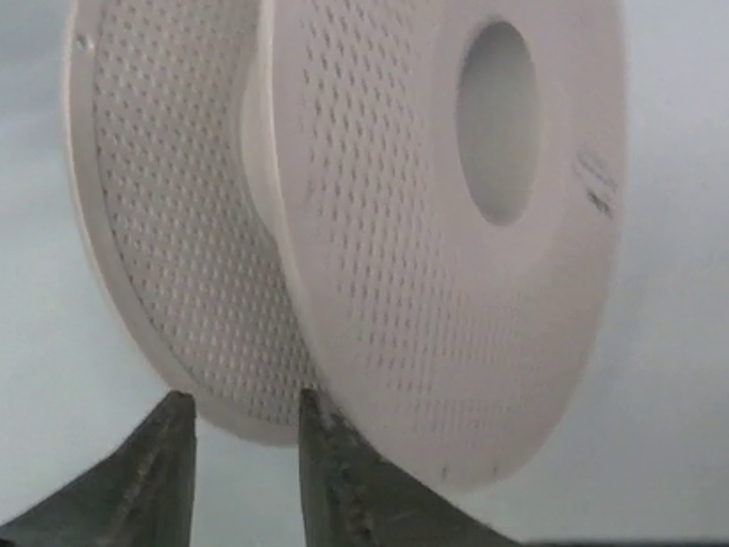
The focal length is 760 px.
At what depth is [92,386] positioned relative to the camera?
27.7 cm

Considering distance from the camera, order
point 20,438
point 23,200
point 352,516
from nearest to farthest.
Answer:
point 352,516
point 20,438
point 23,200

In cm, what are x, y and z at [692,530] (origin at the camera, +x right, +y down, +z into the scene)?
(11.4, 9.0, 28.0)

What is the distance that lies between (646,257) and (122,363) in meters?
0.24

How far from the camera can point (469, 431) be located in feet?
0.62

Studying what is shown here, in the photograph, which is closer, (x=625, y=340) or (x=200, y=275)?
(x=200, y=275)

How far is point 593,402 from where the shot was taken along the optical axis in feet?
1.01

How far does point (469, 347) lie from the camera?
0.19 metres

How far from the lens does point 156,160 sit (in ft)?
0.54

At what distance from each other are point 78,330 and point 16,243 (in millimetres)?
56

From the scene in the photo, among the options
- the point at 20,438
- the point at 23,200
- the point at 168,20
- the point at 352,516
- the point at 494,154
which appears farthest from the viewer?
the point at 23,200

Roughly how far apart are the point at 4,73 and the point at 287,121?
31.0cm

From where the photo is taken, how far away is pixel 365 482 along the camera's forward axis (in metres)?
0.10

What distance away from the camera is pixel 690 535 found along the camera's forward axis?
10.98 inches

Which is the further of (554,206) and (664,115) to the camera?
(664,115)

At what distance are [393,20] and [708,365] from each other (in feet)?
0.75

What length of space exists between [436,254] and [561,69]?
8.3cm

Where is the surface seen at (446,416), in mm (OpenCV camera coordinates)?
(19, 34, 182)

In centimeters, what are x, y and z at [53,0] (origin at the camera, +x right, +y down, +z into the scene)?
(-18.0, -15.9, 42.8)

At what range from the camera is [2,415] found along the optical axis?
0.862 ft

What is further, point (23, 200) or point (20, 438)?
point (23, 200)

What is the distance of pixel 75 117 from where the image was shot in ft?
0.51

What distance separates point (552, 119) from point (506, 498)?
0.13 meters
